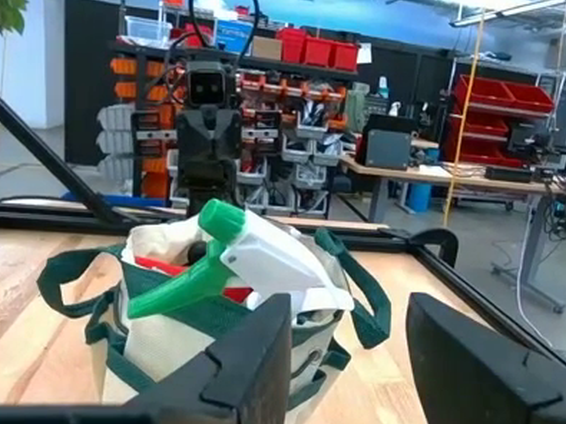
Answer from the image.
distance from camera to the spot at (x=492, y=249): 3.65 metres
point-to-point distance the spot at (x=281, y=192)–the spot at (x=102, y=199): 1.68 metres
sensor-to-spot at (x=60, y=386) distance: 0.37 metres
